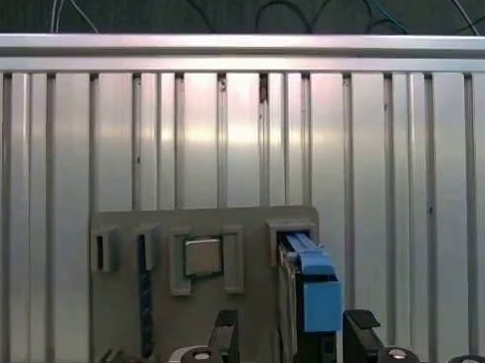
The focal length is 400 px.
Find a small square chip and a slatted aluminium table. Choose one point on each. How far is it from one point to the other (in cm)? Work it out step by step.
Small square chip: at (201, 258), depth ≈ 35.0 cm
Slatted aluminium table: at (448, 181), depth ≈ 37.9 cm
Difference in the image plane ≈ 24.2 cm
Depth difference = 37.9 - 35.0 = 2.9 cm
Straight-line distance = √(difference in the image plane² + depth difference²) = √(24.2² + 2.9²) = 24.4 cm
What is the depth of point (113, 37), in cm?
36.9
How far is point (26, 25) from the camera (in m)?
1.208
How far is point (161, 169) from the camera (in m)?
0.369
